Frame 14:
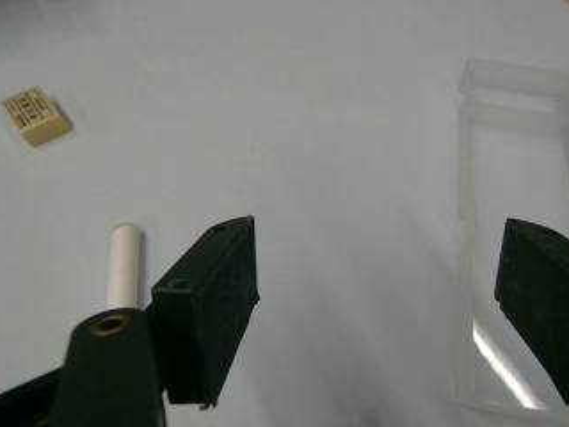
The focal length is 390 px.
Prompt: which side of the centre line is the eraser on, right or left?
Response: Left

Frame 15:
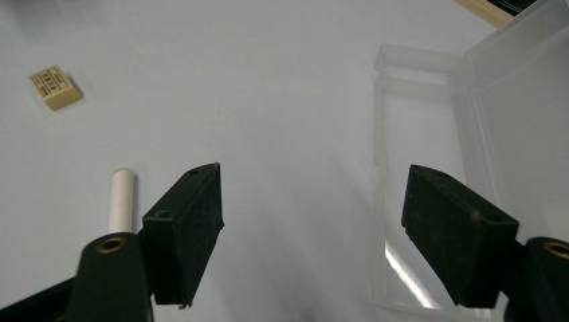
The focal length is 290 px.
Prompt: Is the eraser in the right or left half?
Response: Left

